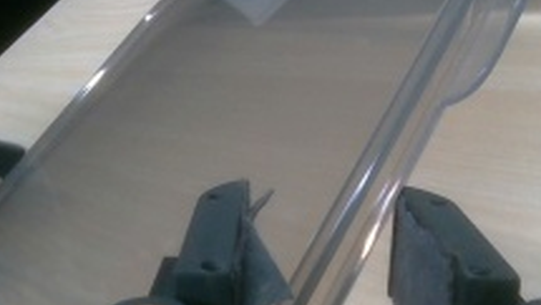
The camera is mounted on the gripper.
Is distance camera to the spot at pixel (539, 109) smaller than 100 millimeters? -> No
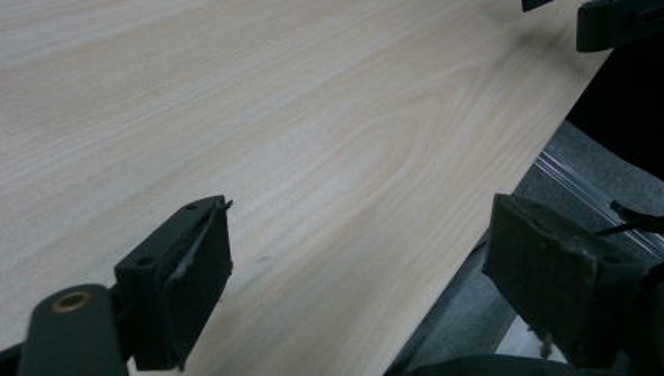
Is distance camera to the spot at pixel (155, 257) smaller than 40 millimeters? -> No
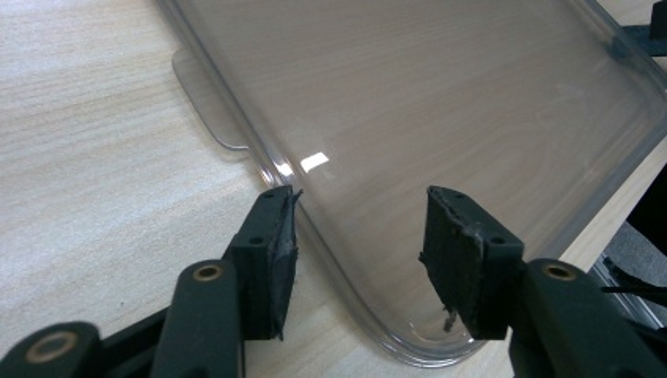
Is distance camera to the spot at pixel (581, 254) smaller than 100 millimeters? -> No
